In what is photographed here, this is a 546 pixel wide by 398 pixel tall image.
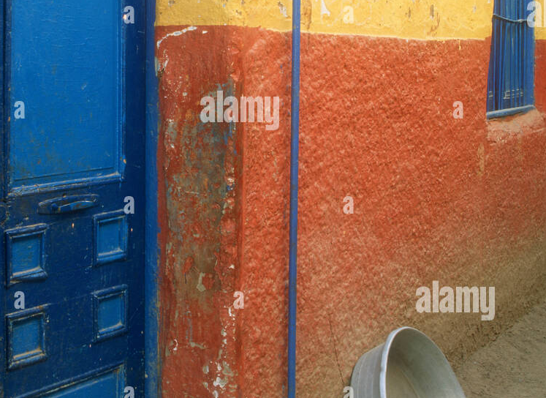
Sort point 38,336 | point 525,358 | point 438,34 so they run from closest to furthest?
1. point 38,336
2. point 438,34
3. point 525,358

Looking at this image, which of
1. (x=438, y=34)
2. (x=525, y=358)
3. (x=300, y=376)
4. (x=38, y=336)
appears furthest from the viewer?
(x=525, y=358)

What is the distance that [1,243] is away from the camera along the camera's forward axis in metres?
2.65

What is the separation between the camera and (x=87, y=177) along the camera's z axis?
2.92 metres

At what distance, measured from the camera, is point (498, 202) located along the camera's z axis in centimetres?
522

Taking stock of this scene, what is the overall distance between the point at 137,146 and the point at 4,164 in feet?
1.91

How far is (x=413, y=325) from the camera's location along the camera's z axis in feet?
14.1

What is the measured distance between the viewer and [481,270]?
16.5ft

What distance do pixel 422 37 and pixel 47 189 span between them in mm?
2159

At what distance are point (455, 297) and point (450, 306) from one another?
6 centimetres

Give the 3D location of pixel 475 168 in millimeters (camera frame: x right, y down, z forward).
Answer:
(1162, -177, 4850)

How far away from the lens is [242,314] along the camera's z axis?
301cm

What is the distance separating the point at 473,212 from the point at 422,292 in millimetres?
764

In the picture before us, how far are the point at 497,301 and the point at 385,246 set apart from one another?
5.61 ft

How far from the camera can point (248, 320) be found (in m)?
3.05

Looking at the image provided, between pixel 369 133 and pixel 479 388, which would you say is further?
pixel 479 388

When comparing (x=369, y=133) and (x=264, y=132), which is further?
(x=369, y=133)

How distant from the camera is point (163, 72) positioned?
3.04m

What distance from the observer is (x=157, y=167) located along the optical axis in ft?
10.2

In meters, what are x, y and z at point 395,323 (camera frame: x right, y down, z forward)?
(0.59, 0.60, 4.11)

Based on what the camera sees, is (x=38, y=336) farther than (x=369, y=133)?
No

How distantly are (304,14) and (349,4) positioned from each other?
1.19 feet

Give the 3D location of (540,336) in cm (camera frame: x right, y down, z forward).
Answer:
(174, 89, 558)
